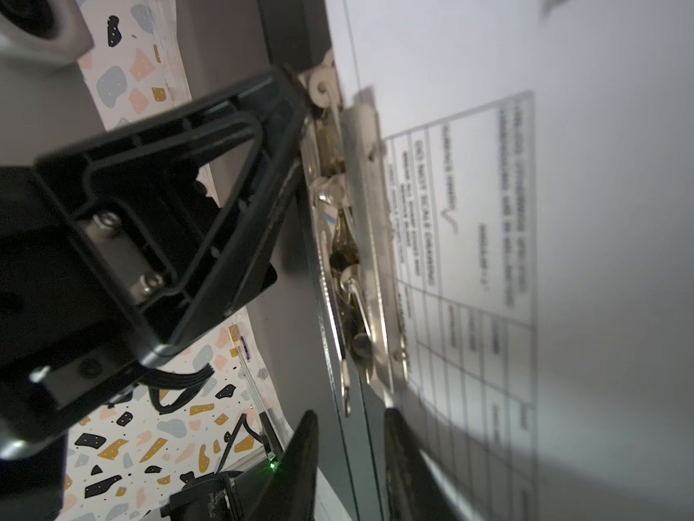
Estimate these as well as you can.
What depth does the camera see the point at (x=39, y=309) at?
8.3 cm
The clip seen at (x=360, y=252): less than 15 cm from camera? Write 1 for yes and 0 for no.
1
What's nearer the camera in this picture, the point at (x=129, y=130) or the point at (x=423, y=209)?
the point at (x=423, y=209)
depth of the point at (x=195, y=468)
67.7 cm
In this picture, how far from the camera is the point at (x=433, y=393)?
7.4 cm
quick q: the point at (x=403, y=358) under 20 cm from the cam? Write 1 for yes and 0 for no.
1
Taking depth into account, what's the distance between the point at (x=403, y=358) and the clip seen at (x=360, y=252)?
3.1 cm
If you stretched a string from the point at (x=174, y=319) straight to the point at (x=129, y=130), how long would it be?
5.4 cm
